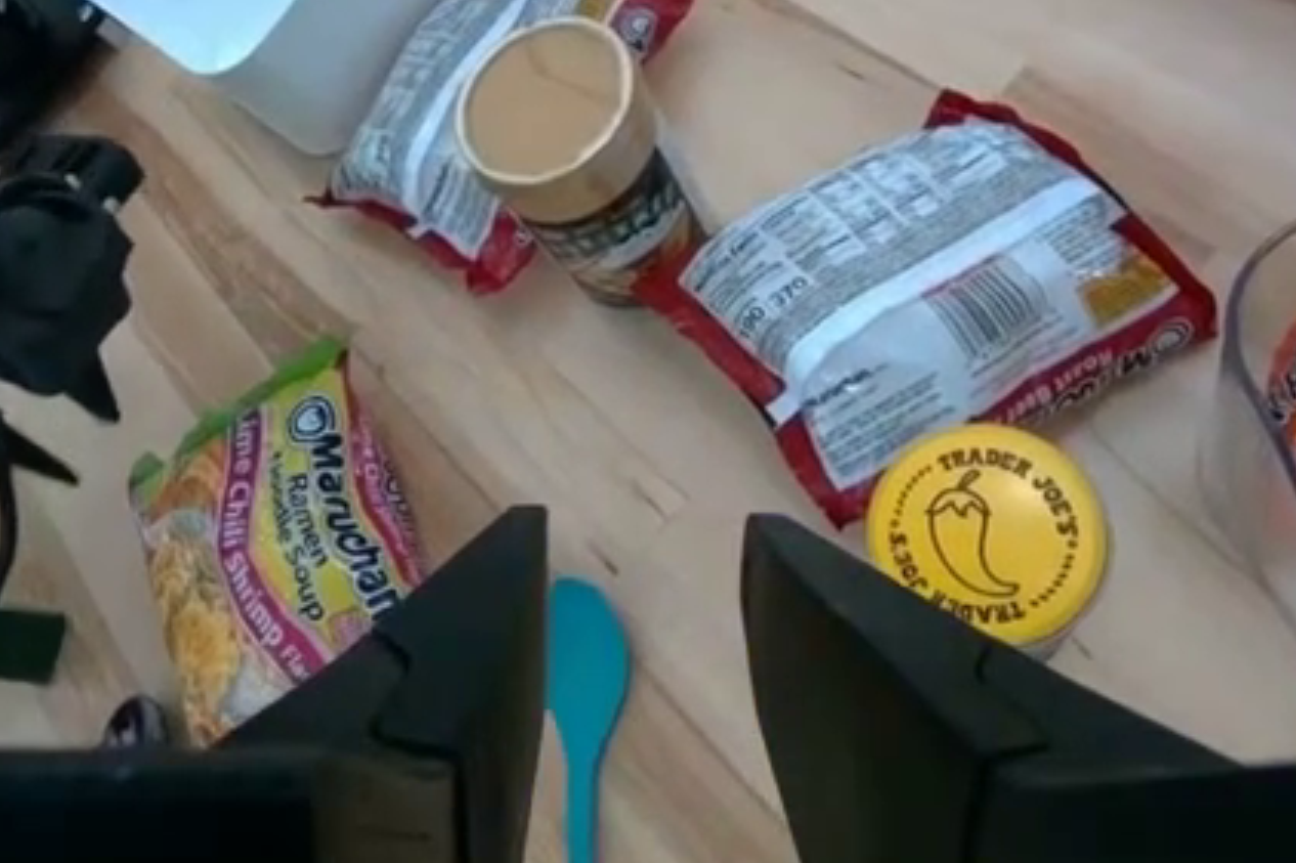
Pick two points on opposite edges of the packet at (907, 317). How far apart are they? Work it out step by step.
Real span ≈ 12.3 cm
Edges: (763, 406), (1109, 195)
Span in pixels = √((1109 − 763)² + (406 − 195)²) = 405 px
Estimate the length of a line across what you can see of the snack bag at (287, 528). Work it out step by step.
Real span ≈ 10.4 cm
Edges: (160, 612), (388, 462)
Span in pixels = √((388 − 160)² + (612 − 462)²) = 273 px
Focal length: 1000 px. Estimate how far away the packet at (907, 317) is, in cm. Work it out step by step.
Depth = focal length × real span ÷ span in pixels = 1000 × 12.3 ÷ 405 = 30.4 cm
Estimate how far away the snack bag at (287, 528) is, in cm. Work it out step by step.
Depth = focal length × real span ÷ span in pixels = 1000 × 10.4 ÷ 273 = 38.1 cm
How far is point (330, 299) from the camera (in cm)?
45.2
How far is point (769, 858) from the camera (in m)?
0.31
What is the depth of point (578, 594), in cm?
34.6
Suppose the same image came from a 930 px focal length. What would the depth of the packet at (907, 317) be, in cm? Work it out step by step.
Depth = focal length × real span ÷ span in pixels = 930 × 12.3 ÷ 405 = 28.2 cm
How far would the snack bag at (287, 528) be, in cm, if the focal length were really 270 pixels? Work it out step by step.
Depth = focal length × real span ÷ span in pixels = 270 × 10.4 ÷ 273 = 10.3 cm
